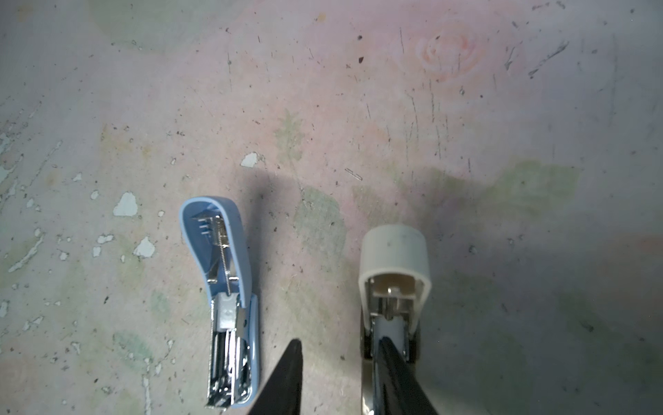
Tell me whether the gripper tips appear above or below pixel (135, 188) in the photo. below
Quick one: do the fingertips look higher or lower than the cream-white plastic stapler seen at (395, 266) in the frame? lower
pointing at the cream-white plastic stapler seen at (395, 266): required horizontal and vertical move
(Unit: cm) right 1.7, up 4.7
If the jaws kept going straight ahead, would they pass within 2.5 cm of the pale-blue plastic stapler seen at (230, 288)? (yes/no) no
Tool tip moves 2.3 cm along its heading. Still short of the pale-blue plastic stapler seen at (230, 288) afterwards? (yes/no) yes
